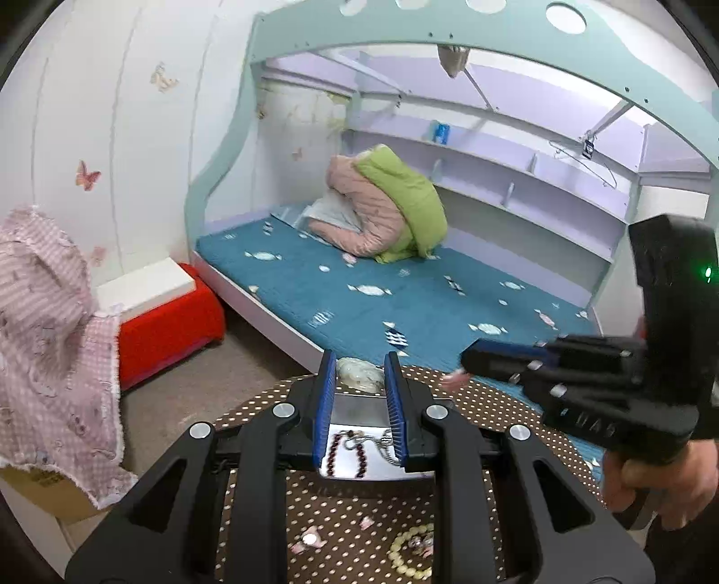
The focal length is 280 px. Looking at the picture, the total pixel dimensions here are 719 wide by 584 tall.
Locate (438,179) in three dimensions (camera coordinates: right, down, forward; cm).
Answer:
(46.7, -65.3, 150.9)

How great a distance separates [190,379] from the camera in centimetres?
101.8

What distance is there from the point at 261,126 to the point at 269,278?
2.861ft

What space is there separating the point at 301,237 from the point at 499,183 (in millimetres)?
1155

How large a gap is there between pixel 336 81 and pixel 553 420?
75.58 inches

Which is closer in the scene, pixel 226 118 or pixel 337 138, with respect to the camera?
pixel 226 118

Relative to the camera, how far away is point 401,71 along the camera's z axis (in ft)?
4.57

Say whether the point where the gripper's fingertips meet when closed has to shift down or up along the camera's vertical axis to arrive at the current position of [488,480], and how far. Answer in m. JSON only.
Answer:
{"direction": "down", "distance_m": 0.173}

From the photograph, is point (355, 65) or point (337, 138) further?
point (337, 138)

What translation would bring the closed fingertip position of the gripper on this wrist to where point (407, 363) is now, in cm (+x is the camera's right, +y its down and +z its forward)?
(14.2, 18.6, 66.6)

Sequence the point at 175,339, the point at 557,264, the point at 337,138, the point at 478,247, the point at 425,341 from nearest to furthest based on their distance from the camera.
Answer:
the point at 425,341
the point at 175,339
the point at 557,264
the point at 478,247
the point at 337,138

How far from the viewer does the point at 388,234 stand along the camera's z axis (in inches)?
50.18

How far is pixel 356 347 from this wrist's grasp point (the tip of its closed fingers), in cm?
70.8

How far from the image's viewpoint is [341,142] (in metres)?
1.79

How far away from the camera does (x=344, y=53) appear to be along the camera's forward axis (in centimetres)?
134.4

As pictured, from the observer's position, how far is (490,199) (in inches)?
55.32

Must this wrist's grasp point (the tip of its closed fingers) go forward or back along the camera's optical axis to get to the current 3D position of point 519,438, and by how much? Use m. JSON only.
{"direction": "back", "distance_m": 0.068}

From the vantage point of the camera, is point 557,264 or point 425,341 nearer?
point 425,341

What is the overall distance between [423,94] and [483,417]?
5.843ft

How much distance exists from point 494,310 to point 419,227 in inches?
21.03

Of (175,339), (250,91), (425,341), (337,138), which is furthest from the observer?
(337,138)

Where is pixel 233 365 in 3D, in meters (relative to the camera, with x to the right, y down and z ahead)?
(-0.594, 0.353, 1.159)

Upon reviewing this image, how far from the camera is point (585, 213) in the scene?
43.01 inches

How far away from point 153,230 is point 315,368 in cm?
99.0

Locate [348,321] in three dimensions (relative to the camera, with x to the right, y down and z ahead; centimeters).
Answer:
(-3.9, 10.9, 92.5)

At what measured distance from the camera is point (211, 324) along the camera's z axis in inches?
44.38

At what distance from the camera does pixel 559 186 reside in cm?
109.1
